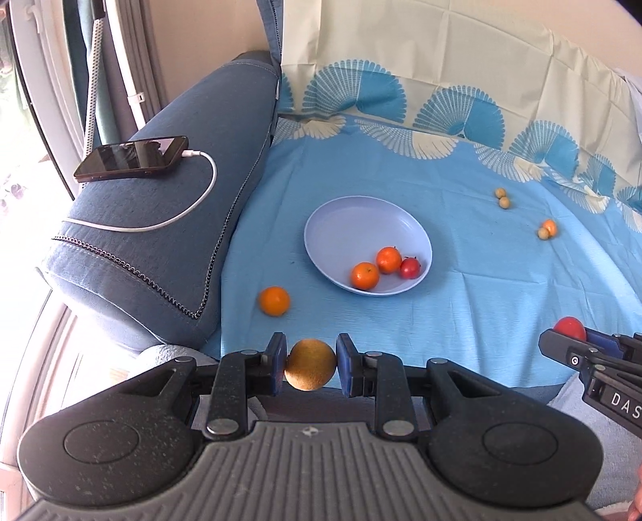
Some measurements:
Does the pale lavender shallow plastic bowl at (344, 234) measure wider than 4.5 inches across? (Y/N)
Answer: Y
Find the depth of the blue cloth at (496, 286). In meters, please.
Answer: 0.422 meters
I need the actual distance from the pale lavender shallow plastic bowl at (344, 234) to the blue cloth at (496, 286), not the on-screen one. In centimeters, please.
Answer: 26.7 centimeters
